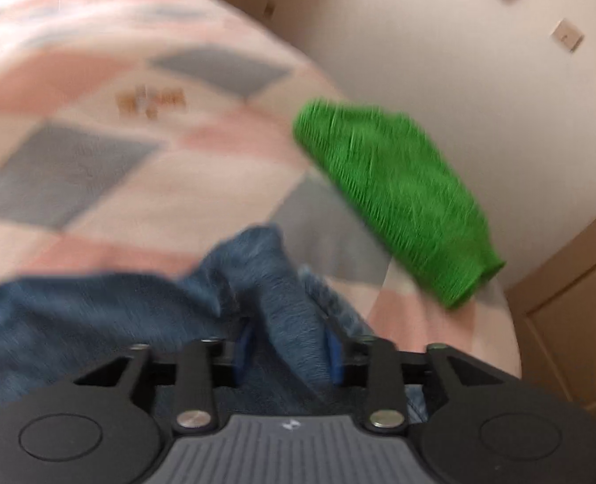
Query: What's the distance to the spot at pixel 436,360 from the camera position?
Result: Approx. 0.084 m
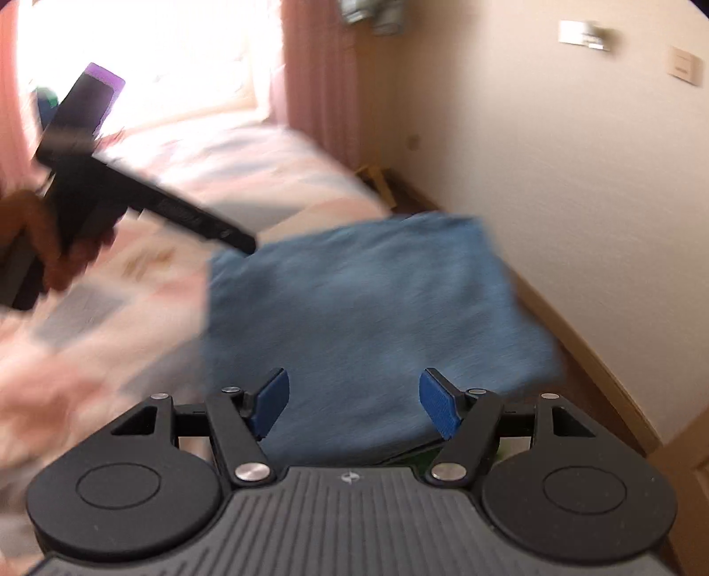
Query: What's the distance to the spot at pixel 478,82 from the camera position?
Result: Approx. 1.096 m
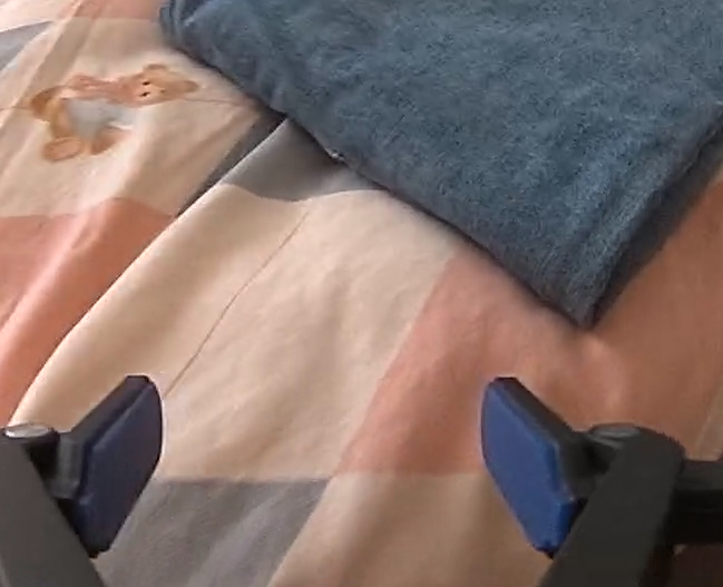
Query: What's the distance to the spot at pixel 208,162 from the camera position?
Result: Approx. 0.340 m
